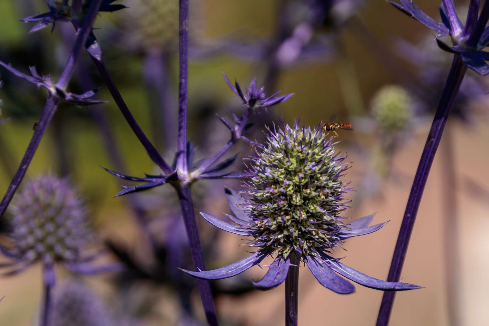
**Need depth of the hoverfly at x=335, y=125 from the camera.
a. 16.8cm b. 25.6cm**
a

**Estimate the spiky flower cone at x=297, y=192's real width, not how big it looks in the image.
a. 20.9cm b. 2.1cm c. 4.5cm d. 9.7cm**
b

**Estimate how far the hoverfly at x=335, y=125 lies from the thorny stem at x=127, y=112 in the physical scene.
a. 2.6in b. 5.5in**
a

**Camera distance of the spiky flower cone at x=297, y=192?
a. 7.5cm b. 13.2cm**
b

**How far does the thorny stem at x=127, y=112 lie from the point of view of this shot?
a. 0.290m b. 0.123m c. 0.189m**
b

